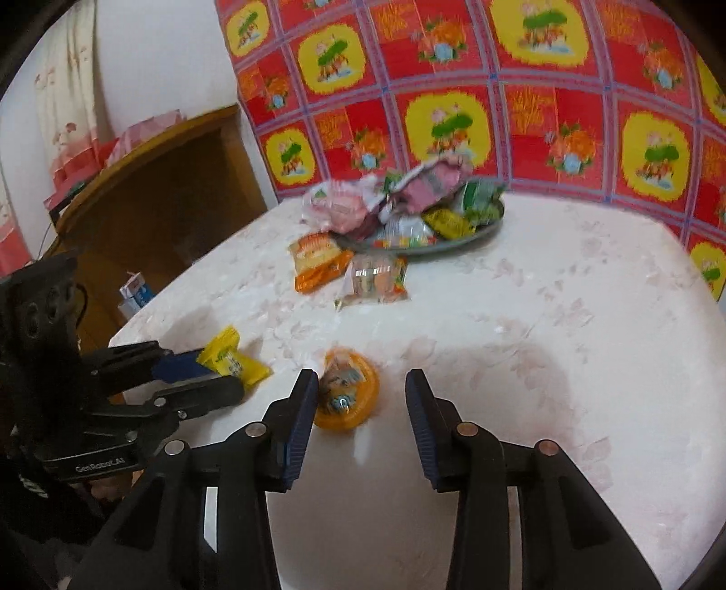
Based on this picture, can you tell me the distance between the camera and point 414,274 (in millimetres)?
199

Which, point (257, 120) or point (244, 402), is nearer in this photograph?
point (244, 402)

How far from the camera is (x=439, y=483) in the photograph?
62 millimetres

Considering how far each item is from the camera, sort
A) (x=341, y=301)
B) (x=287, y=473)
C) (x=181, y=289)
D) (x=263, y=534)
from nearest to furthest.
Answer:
1. (x=263, y=534)
2. (x=287, y=473)
3. (x=341, y=301)
4. (x=181, y=289)

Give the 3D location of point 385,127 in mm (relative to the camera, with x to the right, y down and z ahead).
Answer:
(30, -246, 332)

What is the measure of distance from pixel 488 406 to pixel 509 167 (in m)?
0.31

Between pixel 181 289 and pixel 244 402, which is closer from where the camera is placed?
pixel 244 402

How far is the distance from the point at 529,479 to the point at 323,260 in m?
0.19

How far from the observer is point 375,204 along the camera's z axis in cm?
24.2

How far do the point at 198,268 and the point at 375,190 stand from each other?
0.25 metres

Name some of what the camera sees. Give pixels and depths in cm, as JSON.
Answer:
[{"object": "table", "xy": [567, 327], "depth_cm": 12.6}, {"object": "orange cup", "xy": [347, 394], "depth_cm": 12.3}]

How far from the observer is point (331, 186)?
0.25 m

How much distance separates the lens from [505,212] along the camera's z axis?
9.66 inches

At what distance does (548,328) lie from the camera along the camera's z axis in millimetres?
131

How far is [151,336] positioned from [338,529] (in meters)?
0.26

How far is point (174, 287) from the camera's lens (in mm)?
304

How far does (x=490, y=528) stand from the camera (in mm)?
40

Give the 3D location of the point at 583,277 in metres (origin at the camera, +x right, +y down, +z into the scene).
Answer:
(0.155, -0.019, 0.150)
